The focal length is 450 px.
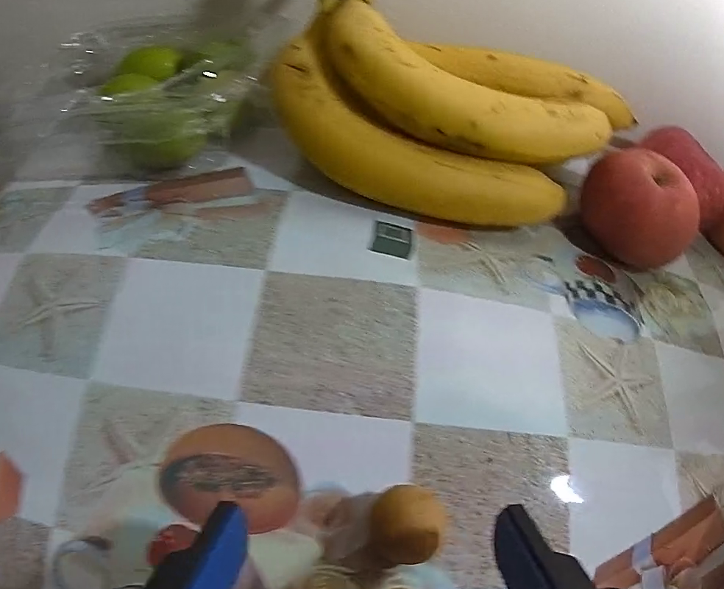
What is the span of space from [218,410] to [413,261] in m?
0.110

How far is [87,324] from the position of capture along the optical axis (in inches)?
6.79

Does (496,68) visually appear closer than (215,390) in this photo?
No

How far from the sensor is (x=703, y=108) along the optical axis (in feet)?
0.921

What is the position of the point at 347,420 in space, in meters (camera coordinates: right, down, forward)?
(-0.005, 0.046, 0.162)

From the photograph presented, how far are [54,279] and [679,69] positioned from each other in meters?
0.442

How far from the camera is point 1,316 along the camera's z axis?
16.9 cm

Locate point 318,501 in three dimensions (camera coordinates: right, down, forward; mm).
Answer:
(-15, 71, 144)

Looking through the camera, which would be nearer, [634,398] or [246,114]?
[634,398]

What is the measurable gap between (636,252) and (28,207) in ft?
1.149

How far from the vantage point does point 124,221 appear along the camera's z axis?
8.25 inches

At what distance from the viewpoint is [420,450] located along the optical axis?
0.158m

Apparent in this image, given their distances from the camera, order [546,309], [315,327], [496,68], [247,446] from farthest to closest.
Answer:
[496,68] > [546,309] > [315,327] > [247,446]

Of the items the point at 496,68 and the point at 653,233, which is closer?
the point at 653,233

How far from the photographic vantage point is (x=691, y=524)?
149 millimetres

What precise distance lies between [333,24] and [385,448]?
20.5 centimetres

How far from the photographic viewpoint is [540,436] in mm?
166

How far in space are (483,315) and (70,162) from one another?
0.874ft

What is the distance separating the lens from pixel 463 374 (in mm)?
178

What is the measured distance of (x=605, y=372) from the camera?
18.9 centimetres

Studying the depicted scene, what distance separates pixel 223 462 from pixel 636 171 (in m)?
0.247

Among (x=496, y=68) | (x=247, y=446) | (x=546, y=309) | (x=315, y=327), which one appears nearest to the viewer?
(x=247, y=446)

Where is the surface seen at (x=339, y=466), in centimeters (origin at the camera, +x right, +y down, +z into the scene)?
(-0.8, 6.1, 15.2)
